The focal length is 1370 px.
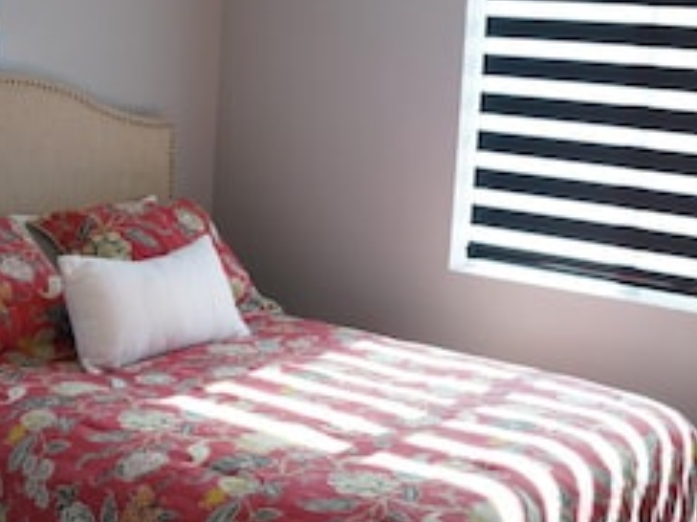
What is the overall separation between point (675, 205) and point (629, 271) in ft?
0.78

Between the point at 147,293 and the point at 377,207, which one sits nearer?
the point at 147,293

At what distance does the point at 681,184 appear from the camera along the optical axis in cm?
374

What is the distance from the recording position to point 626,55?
150 inches

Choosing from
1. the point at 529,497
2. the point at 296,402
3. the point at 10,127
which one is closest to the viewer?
the point at 529,497

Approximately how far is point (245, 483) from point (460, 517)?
412 millimetres

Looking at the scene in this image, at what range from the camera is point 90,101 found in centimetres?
405

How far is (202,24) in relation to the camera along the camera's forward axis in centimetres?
447

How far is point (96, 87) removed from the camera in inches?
162

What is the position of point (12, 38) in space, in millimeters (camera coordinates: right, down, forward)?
(-949, -628, 3846)

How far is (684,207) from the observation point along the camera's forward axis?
3.73 m

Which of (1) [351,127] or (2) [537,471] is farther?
(1) [351,127]

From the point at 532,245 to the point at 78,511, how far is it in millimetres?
1809

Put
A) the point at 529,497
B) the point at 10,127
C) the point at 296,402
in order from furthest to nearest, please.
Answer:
the point at 10,127 → the point at 296,402 → the point at 529,497

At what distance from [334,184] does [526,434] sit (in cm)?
155

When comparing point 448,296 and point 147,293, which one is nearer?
point 147,293

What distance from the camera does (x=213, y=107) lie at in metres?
4.57

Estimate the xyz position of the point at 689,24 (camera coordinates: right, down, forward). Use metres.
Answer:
(0.91, -0.63, 3.69)

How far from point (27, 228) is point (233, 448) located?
1.20m

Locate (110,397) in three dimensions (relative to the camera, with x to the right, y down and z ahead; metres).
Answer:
(-0.53, 0.30, 3.05)

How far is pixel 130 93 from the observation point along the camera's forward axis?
424 centimetres

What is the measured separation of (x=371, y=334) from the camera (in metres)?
4.08

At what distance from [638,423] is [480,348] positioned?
0.97m
